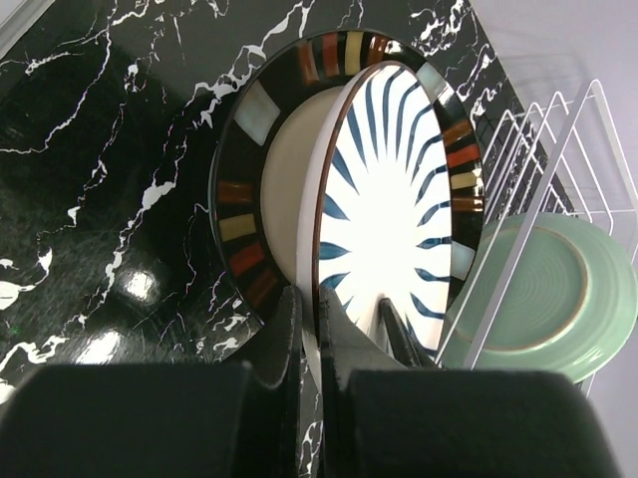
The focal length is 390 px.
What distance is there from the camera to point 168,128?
28.0cm

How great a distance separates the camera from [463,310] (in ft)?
1.295

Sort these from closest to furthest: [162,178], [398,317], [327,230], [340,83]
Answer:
1. [327,230]
2. [398,317]
3. [340,83]
4. [162,178]

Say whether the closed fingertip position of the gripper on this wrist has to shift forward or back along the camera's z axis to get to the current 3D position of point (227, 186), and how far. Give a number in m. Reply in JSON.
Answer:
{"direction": "forward", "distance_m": 0.064}

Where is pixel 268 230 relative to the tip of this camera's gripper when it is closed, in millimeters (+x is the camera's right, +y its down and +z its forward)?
(-30, -27, 90)

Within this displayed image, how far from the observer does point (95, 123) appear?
0.827 ft

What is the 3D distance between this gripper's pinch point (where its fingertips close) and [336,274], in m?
0.035

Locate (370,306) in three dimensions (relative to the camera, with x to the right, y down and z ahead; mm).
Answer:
(28, 35, 215)

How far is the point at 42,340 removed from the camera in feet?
0.815

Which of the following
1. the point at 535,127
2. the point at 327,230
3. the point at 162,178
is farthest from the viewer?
the point at 535,127

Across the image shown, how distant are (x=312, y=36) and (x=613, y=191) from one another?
23.85 inches

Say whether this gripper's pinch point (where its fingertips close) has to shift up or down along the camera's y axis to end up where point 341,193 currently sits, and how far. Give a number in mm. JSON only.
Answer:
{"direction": "up", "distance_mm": 42}

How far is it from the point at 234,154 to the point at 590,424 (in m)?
0.206

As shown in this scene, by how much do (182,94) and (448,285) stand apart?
240 mm

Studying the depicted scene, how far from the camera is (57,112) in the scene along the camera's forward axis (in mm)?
239

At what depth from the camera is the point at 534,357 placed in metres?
0.333

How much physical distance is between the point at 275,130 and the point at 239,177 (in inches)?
1.55

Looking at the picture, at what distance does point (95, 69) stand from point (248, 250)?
15.8 centimetres

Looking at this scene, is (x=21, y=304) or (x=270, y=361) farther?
(x=21, y=304)

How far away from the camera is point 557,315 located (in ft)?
1.102

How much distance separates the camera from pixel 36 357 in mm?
248

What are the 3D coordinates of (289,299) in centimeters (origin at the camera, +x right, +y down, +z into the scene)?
(-1.0, 1.8, 12.4)

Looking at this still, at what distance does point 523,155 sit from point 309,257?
55.3cm

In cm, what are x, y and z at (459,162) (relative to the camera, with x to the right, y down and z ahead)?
(11.1, -6.4, 31.0)

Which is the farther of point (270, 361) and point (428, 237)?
point (428, 237)

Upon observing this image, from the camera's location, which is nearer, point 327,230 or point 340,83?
point 327,230

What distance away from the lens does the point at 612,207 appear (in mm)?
641
